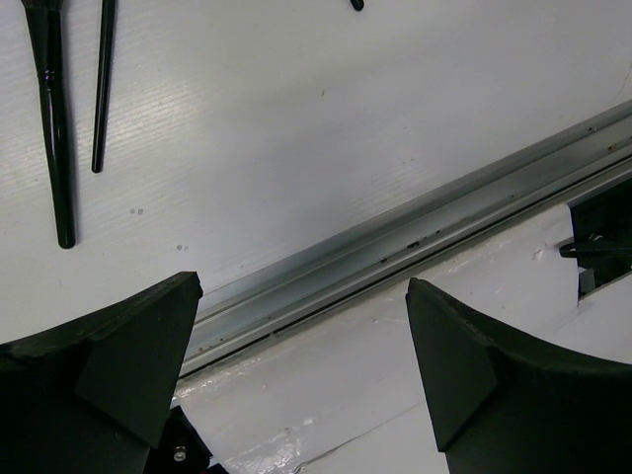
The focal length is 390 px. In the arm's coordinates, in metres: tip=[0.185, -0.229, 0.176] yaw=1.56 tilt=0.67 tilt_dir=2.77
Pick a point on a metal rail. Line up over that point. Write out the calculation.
Metal rail: at (395, 248)
Where the gripper would land: (253, 207)
Error right in the image ≈ 0.130 m
Error up in the image ≈ -0.047 m
Image right, in the arm's axes = (cos(yaw), sin(yaw)) = (cos(1.56), sin(1.56)) = (0.011, 1.000)
Image up, in the arm's axes = (-sin(yaw), cos(yaw)) = (-1.000, 0.011)
Move = error right · image right + error up · image up = 0.130 · (0.011, 1.000) + (-0.047) · (-1.000, 0.011) = (0.048, 0.129) m
New position = tip + move = (0.185, -0.229) + (0.048, 0.129) = (0.233, -0.100) m
Length of the move = √(0.048² + 0.129²) = 0.138 m
Lined up before the move (within 0.02 m)? 0.138 ≥ 0.02, so no
